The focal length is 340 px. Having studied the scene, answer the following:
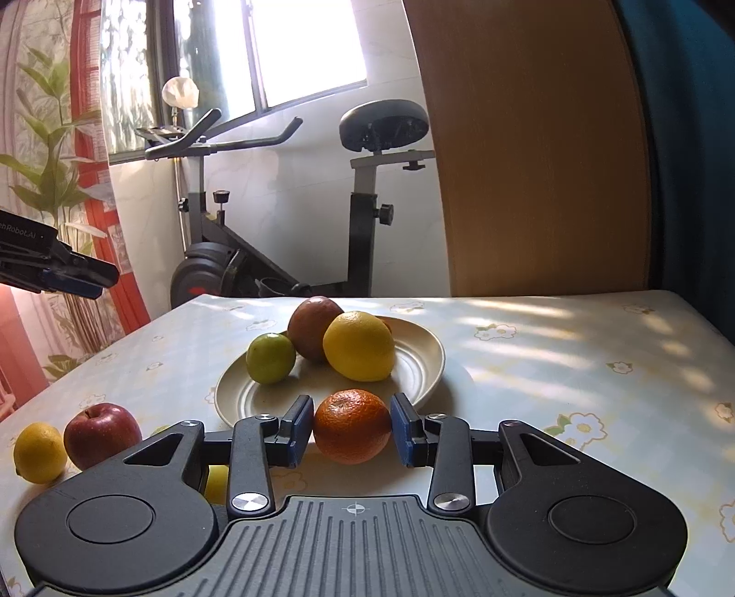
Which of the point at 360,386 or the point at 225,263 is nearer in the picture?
the point at 360,386

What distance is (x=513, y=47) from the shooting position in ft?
0.982

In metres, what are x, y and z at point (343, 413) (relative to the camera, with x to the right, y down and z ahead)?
(-0.003, 0.035, 0.127)

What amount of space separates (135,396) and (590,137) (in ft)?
2.132

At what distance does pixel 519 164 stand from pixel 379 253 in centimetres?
77.8

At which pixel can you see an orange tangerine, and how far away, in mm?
(353,427), 124 mm

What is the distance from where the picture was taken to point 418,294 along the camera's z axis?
1.149 metres

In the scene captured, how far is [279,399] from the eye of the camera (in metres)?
0.289

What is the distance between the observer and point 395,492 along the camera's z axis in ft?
0.598

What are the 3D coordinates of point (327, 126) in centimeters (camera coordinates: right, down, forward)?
(-8.4, -65.4, 101.1)

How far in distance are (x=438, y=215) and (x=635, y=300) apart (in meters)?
0.758

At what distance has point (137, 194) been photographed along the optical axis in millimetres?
1119

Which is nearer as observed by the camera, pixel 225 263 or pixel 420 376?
pixel 420 376

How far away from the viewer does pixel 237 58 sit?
1112mm

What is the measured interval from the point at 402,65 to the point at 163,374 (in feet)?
3.441

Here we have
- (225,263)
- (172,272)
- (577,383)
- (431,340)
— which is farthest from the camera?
(172,272)

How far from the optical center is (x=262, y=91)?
1156 mm

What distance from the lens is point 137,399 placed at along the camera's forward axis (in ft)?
1.072

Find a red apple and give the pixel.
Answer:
(102, 434)

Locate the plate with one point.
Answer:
(427, 363)
